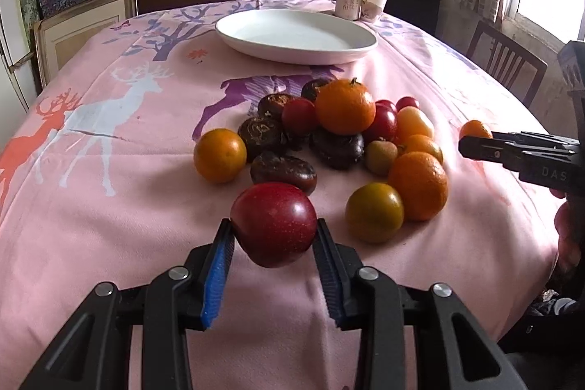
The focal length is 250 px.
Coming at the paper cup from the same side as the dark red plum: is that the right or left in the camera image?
left
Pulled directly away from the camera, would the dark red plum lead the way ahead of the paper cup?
no
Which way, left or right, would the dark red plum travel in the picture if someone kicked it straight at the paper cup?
right
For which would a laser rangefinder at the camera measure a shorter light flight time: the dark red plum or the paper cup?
the dark red plum
